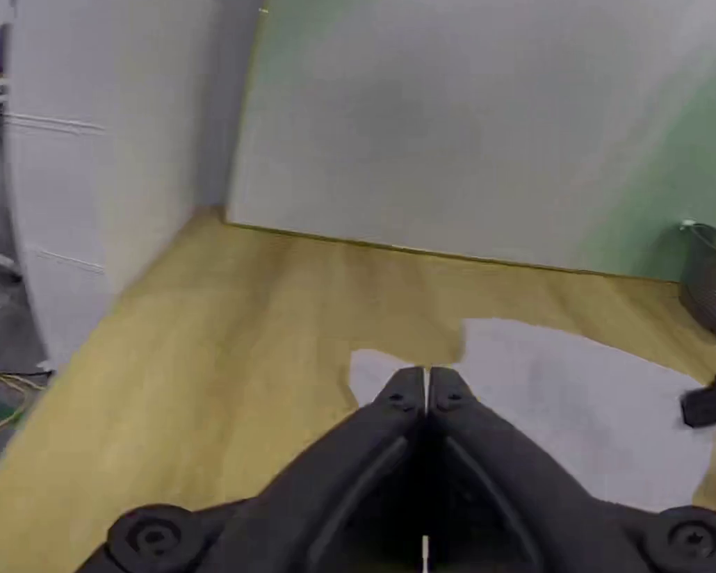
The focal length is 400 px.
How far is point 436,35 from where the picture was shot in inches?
19.81

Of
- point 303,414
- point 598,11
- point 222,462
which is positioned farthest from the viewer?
point 598,11

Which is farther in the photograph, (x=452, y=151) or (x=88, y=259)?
(x=452, y=151)

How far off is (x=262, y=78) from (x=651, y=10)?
72.7cm

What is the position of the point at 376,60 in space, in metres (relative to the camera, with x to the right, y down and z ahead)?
(0.019, -0.332, 0.520)

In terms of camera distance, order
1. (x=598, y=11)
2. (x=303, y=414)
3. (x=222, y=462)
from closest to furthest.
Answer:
(x=222, y=462)
(x=303, y=414)
(x=598, y=11)

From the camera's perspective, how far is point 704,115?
55.4 centimetres

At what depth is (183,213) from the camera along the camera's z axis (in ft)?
1.899

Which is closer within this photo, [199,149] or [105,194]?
[105,194]

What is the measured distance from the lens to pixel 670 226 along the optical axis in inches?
26.06

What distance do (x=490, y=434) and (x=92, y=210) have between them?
0.413 metres

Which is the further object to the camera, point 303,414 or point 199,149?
point 199,149

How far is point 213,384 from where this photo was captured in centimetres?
34.7

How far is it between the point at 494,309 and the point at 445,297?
7.2 cm

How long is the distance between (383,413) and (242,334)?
1.142 ft

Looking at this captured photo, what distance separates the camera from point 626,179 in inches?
24.12

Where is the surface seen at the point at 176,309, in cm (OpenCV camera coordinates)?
(-20.4, 3.2, 42.3)

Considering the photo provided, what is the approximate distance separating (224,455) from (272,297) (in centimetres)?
22.6

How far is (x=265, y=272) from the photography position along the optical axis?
526 mm

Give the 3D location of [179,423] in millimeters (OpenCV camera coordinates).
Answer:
(-150, 117, 303)

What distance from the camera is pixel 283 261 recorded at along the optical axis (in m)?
0.562

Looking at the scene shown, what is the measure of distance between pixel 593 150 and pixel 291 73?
537 millimetres

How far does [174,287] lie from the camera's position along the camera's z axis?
1.496 feet
